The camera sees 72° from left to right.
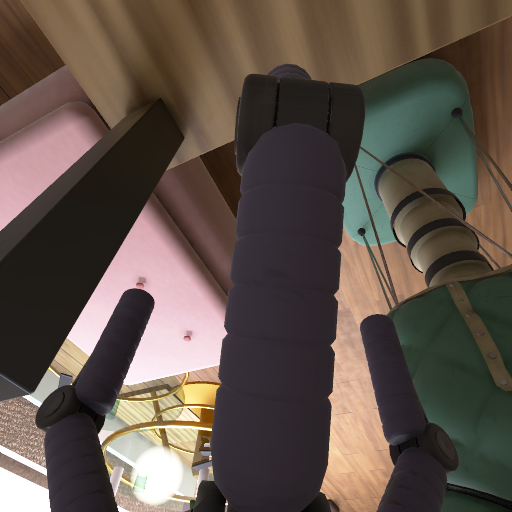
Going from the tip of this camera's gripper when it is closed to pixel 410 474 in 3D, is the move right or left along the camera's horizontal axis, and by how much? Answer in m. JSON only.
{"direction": "right", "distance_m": 0.039}

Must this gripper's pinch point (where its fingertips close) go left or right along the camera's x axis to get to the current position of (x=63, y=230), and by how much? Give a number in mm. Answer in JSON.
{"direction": "left", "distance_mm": 116}

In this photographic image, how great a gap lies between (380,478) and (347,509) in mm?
877

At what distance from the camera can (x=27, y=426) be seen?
2046 millimetres

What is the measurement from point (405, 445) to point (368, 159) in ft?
3.432

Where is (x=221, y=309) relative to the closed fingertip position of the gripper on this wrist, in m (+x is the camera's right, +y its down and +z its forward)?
(-0.108, 0.162, 0.935)

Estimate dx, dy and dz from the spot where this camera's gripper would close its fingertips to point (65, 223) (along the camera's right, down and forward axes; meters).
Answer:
(-0.117, -0.020, 0.079)

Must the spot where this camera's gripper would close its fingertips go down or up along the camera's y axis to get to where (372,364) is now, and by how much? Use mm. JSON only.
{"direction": "down", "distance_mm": 40}

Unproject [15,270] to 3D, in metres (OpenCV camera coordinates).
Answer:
(-0.118, 0.007, 0.172)

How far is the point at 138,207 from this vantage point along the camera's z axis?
283 mm

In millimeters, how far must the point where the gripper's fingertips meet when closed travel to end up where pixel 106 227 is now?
154

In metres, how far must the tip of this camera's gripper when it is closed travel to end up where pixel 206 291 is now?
0.905

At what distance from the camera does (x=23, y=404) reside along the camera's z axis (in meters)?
2.062

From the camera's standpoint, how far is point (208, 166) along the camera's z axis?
1316mm

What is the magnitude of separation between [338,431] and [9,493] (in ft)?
7.182

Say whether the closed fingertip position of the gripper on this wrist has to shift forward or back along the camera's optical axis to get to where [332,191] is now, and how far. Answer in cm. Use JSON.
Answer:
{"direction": "back", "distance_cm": 8.8}

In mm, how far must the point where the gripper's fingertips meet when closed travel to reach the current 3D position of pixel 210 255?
921

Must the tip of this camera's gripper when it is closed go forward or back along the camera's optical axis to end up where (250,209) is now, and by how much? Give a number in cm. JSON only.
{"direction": "back", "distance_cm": 8.9}

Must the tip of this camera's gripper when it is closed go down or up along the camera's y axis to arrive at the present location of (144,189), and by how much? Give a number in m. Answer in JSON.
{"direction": "up", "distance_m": 0.057}

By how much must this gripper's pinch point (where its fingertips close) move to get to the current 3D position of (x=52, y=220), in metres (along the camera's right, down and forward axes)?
(-0.120, -0.021, 0.071)
